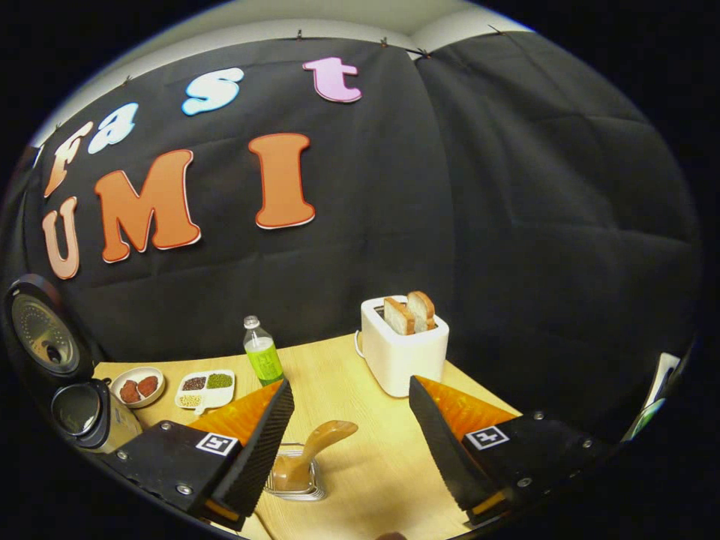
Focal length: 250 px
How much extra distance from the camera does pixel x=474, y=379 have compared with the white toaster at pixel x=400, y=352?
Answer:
15.2 inches
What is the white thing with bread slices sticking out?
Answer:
It is a toaster.
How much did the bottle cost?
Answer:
I can't tell the bottle's price from the photo.
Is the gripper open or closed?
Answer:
The gripper is open.
